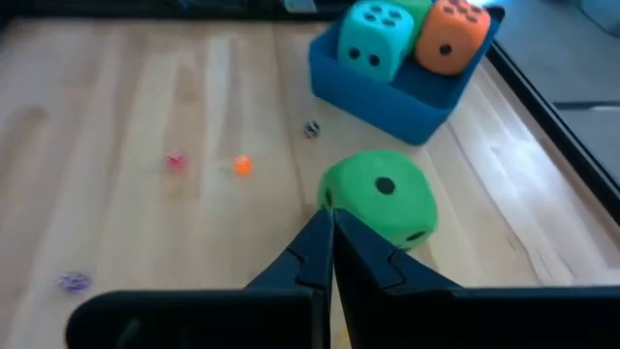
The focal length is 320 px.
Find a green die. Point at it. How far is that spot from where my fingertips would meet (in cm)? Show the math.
Where the fingertips would meet: at (339, 226), depth ≈ 10.9 cm
Green die: at (373, 184), depth ≈ 25.0 cm
Ahead = object depth − fingertip depth = 25.0 − 10.9 = 14.1 cm
Right of the fingertips ≈ 4.1 cm
Down from the fingertips ≈ -0.9 cm
Straight-line distance = √(ahead² + right² + down²) = √(14.1² + 4.1² + (-0.9)²) = 14.7 cm
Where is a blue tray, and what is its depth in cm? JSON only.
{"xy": [408, 107], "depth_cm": 35.3}
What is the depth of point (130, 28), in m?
0.476
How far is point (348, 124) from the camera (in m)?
0.398
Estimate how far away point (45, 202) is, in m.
0.296
